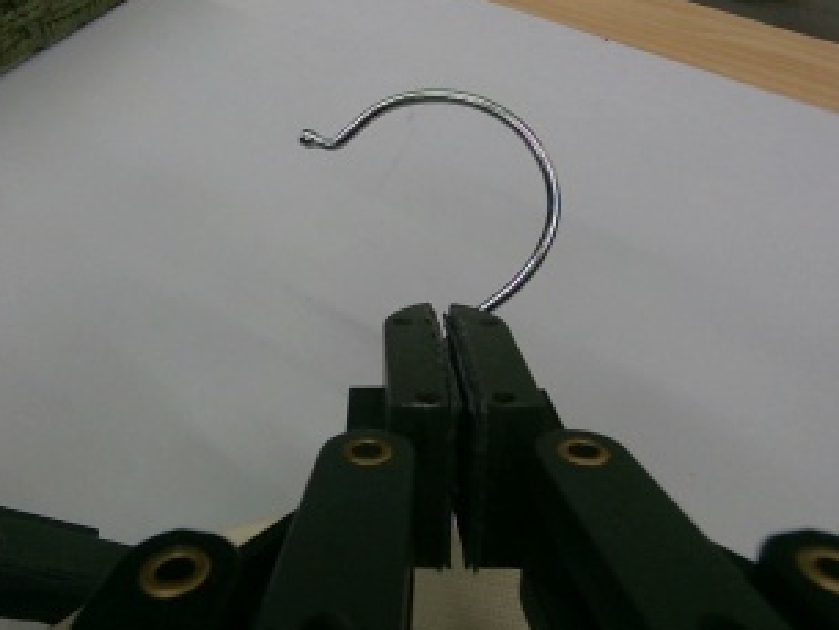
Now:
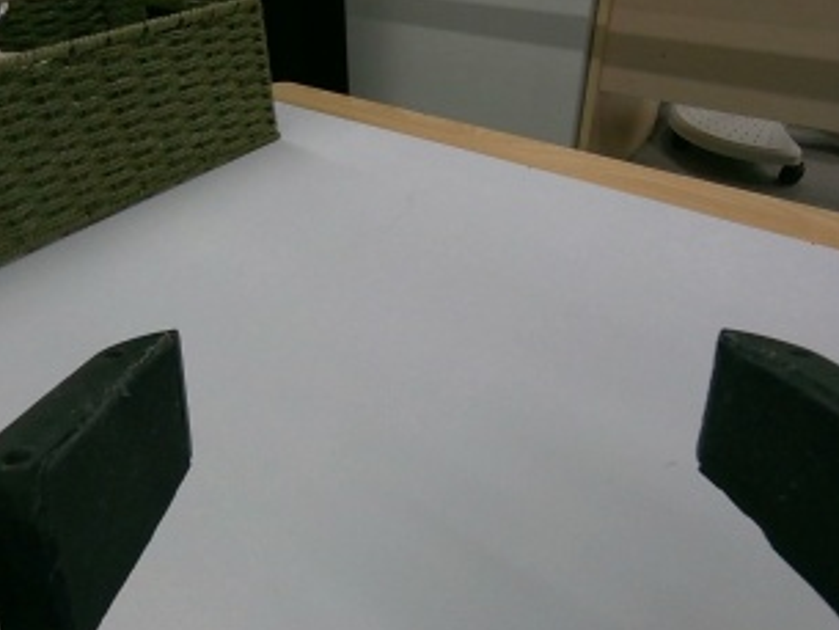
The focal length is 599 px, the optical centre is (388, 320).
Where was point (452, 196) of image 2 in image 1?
[488, 110]
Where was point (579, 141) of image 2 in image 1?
out of view
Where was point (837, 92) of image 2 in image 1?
out of view
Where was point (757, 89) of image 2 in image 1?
out of view
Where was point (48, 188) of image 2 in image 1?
out of view
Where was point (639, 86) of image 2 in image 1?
out of view
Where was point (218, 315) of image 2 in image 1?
[73, 439]
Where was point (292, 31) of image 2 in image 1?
out of view
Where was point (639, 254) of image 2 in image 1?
out of view
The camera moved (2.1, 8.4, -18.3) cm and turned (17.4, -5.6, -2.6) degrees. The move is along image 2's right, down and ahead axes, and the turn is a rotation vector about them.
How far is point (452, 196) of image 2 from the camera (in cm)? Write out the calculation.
In image 1: (488, 110)
Lens distortion: small
Corrected for the turn = (488, 110) rotated by (-17.4, 5.6, 2.6) degrees = (548, 303)
Disparity in y = 303 − 196 = 107 px
Pixels from centre = 303 − 320 = -17 px
Depth = (focal length × move down − pixels from centre × move ahead) ÷ disparity = (599 × 8.4 − (-17) × (-18.3)) ÷ 107 = (5031.6 − 311.1) ÷ 107 = 4720.5 ÷ 107 = 44.1 cm
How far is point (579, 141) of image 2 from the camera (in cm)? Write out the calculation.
In image 1: out of view, so can't triangulate
Depth by eye ≈ 150.4 cm
